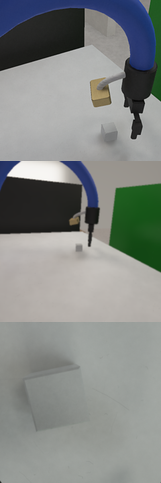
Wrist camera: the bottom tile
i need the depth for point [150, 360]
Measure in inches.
5 inches.
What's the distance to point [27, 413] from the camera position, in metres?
0.14 metres.
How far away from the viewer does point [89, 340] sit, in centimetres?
13 centimetres.
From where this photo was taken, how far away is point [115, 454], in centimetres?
16 centimetres.
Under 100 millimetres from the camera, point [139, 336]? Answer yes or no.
No.
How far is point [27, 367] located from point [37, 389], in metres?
0.04 metres.
